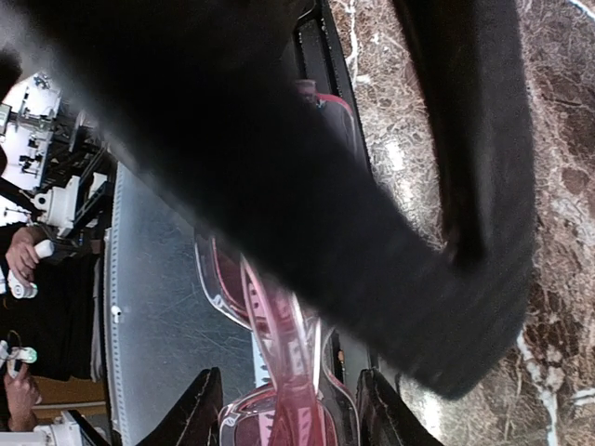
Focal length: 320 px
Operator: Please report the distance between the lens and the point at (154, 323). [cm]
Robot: 37.5 centimeters.
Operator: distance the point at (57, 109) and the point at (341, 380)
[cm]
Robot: 340.4 centimeters.
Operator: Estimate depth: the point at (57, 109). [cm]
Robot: 240.3 centimeters.
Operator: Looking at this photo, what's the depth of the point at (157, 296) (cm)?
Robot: 37.8 centimeters.
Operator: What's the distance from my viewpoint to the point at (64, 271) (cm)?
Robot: 74.8 centimeters.
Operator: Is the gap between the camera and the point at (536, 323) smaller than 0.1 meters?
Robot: No.
